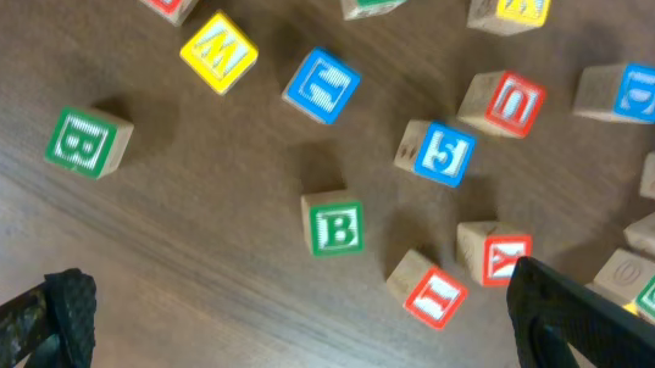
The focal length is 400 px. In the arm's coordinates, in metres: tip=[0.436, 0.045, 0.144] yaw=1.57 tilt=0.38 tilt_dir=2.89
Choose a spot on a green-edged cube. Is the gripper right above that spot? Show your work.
Green-edged cube: pixel (87, 146)
Going straight down, the gripper lands at: (263, 182)
Gap right in the picture ~ -0.092 m
Gap up in the picture ~ 0.025 m
Picture right, in the arm's axes = (cos(yaw), sin(yaw)) = (cos(1.57), sin(1.57)) = (0.001, 1.000)
Picture up, in the arm's axes = (-sin(yaw), cos(yaw)) = (-1.000, 0.001)
Move = gap right * picture right + gap up * picture up = -0.092 * (0.001, 1.000) + 0.025 * (-1.000, 0.001) = (-0.025, -0.092) m
New position = tip + move = (0.436, 0.045) + (-0.025, -0.092) = (0.411, -0.047) m
Distance to move = sqrt((-0.025)**2 + (-0.092)**2) = 0.095 m
Lined up (within 0.02 m)? 0.095 >= 0.02, so no
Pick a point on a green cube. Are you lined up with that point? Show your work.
Green cube: pixel (331, 208)
Going straight down, the gripper lands at: (263, 182)
Gap right in the picture ~ 0.037 m
Gap up in the picture ~ -0.010 m
Picture right, in the arm's axes = (cos(yaw), sin(yaw)) = (cos(1.57), sin(1.57)) = (0.001, 1.000)
Picture up, in the arm's axes = (-sin(yaw), cos(yaw)) = (-1.000, 0.001)
Move = gap right * picture right + gap up * picture up = 0.037 * (0.001, 1.000) + (-0.010) * (-1.000, 0.001) = (0.010, 0.037) m
New position = tip + move = (0.436, 0.045) + (0.010, 0.037) = (0.446, 0.082) m
Distance to move = sqrt(0.010**2 + 0.037**2) = 0.038 m
Lined up (within 0.02 m)? 0.038 >= 0.02, so no
